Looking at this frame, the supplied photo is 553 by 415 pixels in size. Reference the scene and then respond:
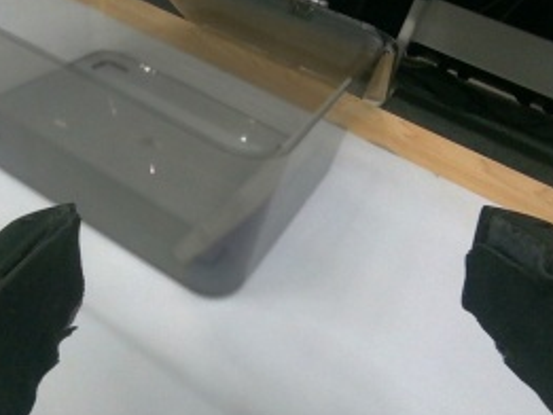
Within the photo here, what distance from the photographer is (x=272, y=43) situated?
0.338 m

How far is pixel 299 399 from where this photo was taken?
0.704ft

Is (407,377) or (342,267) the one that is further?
(342,267)

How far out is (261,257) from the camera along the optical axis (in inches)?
10.22

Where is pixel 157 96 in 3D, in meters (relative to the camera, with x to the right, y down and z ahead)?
(-0.095, -0.089, 0.359)

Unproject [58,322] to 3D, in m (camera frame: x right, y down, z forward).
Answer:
(-0.039, 0.021, 0.078)

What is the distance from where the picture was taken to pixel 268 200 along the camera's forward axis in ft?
0.668

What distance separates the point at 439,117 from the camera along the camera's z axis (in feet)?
5.903

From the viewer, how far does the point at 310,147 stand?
0.220 meters

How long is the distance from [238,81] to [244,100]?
29 millimetres

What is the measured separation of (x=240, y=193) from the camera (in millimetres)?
189

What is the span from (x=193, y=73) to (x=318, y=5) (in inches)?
5.43

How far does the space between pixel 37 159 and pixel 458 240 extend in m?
0.270

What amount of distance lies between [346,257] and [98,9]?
10.95 inches

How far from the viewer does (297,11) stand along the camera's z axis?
1.008ft

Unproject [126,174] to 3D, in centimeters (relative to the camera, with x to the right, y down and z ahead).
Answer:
(-7.1, -1.5, 21.1)

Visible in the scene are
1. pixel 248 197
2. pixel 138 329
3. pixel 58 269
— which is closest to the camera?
pixel 58 269

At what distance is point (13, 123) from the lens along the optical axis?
22.9cm

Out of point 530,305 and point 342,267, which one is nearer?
point 530,305

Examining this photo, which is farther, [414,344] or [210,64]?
[210,64]

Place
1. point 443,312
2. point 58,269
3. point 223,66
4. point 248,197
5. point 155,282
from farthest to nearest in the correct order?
point 223,66 > point 443,312 > point 155,282 > point 248,197 > point 58,269

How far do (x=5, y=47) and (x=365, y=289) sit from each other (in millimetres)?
225

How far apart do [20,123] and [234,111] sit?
0.573 ft
